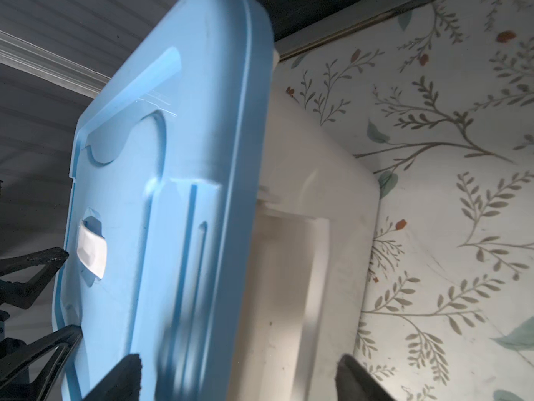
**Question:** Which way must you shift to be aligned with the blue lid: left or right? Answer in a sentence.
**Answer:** From the hand's current position, the blue lid is to the left.

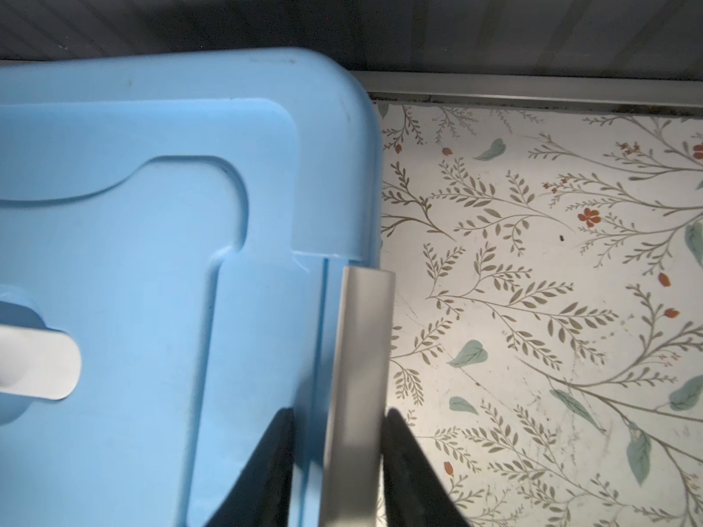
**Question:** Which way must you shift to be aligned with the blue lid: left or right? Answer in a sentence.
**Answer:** From the hand's current position, the blue lid is to the left.

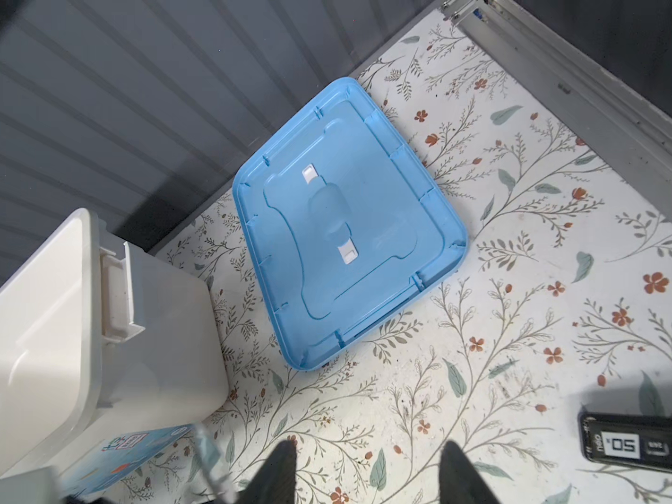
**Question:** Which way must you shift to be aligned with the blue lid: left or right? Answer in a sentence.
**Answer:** From the hand's current position, the blue lid is to the left.

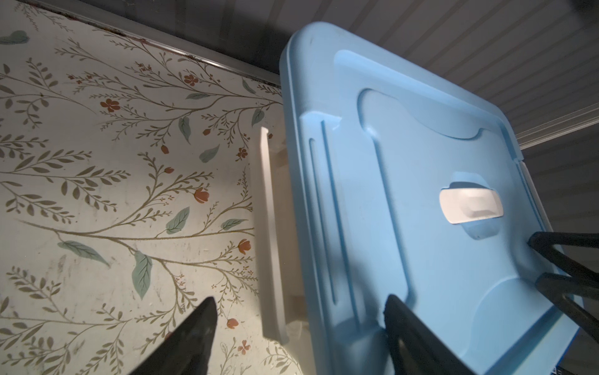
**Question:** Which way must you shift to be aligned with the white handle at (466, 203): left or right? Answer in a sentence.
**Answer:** From the hand's current position, the white handle at (466, 203) is to the right.

